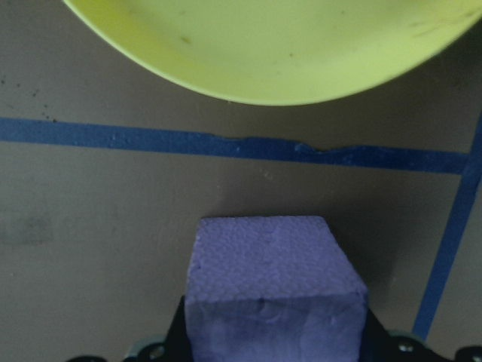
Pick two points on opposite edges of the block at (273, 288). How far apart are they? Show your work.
Actual size ~ 6.0 cm
Edge pixels: (187, 288), (367, 288)
Size in the image = 367 - 187 = 180 px
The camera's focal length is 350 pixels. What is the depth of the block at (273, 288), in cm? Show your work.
Depth = focal length * actual size / size in the image = 350 * 6.0 / 180 = 11.7 cm
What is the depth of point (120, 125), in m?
0.152
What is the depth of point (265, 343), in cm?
11.4
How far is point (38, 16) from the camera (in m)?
0.136
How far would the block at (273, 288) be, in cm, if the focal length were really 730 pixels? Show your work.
Depth = focal length * actual size / size in the image = 730 * 6.0 / 180 = 24.3 cm
